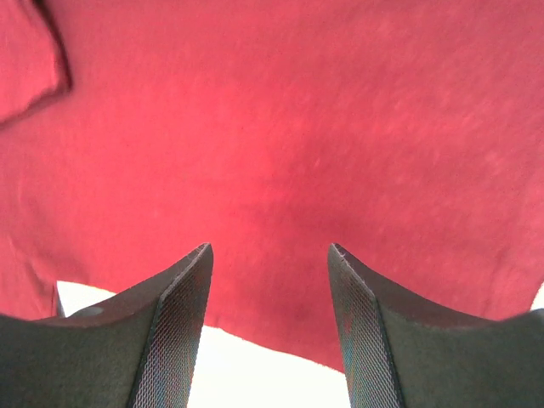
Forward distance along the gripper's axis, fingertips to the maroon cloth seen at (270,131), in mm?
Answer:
97 millimetres.
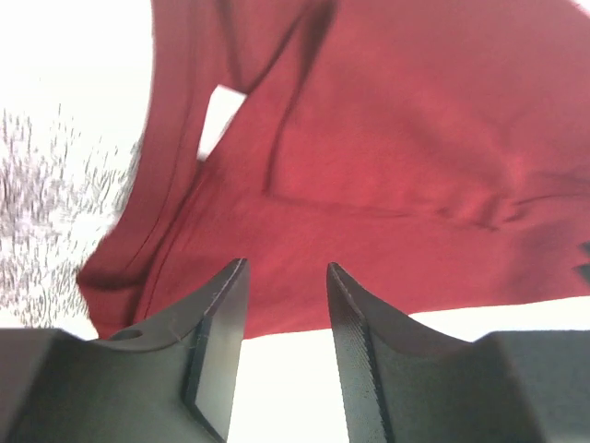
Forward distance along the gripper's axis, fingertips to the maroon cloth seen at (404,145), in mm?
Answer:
82 millimetres.
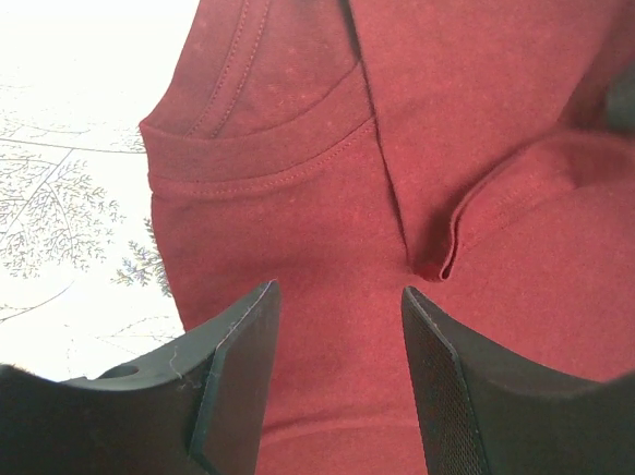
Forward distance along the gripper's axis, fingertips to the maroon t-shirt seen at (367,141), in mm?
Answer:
74 millimetres.
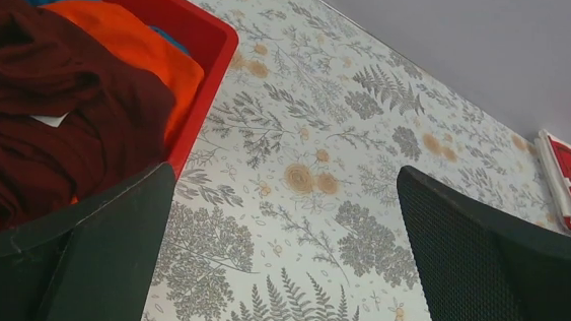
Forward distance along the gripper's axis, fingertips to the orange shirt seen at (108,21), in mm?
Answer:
242 millimetres.
